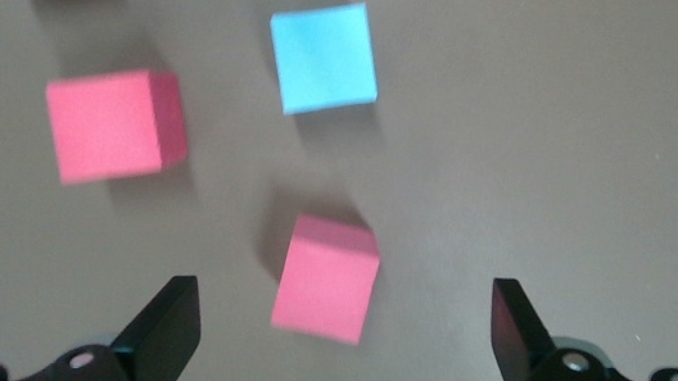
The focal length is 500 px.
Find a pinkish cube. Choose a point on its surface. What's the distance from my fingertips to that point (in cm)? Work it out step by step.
Where the fingertips would meet: pixel (345, 306), depth ≈ 16.4 cm
Pinkish cube: pixel (330, 267), depth ≈ 32.0 cm
Forward = object depth − fingertip depth = 32.0 − 16.4 = 15.6 cm
Right of the fingertips ≈ -1.9 cm
Down from the fingertips ≈ 3.4 cm
Total distance = √(forward² + right² + down²) = √(15.6² + (-1.9)² + 3.4²) = 16.1 cm
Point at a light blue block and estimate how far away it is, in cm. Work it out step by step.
Position in the image: (325, 62)
Opposite edges: (317, 10), (331, 106)
Size in the image = √((331 − 317)² + (106 − 10)²) = 97 px
True size ≈ 6.0 cm
Depth = focal length × true size / size in the image = 500 × 6.0 / 97 = 30.9 cm
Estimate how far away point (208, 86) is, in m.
0.36
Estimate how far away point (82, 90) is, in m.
0.30
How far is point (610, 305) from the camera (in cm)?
40.3
